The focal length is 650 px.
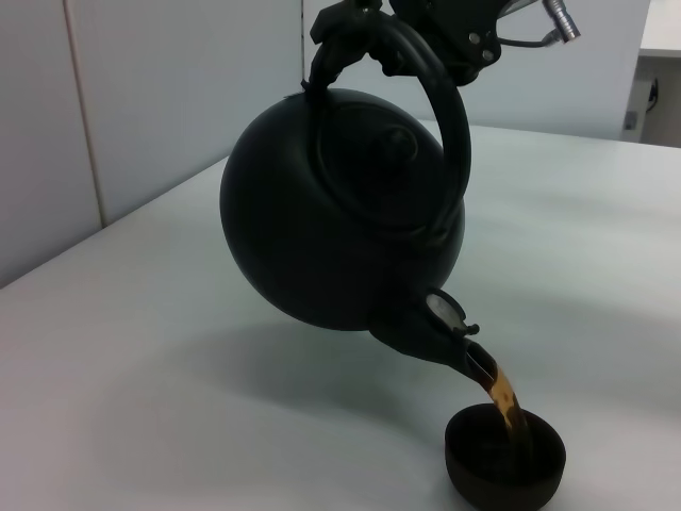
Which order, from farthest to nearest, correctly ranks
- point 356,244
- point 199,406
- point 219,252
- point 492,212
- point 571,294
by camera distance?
point 492,212 > point 219,252 > point 571,294 > point 199,406 > point 356,244

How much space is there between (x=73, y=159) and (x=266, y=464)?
309 millimetres

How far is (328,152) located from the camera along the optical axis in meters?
0.29

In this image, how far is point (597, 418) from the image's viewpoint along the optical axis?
34.4 cm

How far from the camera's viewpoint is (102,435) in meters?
0.33

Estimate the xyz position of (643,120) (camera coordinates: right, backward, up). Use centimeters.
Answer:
(81.8, -172.8, 36.3)

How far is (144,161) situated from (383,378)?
329mm

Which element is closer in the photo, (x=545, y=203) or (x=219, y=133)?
(x=545, y=203)

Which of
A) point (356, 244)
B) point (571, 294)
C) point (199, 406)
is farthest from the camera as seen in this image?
point (571, 294)

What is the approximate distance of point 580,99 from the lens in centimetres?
76.4

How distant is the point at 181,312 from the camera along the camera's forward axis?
434mm

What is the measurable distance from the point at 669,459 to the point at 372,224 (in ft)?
0.62

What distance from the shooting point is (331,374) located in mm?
376

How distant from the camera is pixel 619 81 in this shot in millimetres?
741

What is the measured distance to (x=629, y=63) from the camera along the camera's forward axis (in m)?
0.73

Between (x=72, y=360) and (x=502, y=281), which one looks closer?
(x=72, y=360)

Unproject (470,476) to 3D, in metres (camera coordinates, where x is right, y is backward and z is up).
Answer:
(0.058, -0.273, -0.091)

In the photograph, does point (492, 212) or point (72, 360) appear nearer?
point (72, 360)

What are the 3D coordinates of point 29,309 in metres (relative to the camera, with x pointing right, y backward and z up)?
(-0.203, -0.437, -0.034)

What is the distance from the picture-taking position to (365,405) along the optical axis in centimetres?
35.3

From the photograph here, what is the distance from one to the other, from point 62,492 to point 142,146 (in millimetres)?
349

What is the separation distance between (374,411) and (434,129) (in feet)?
1.71

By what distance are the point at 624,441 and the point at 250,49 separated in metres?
0.56
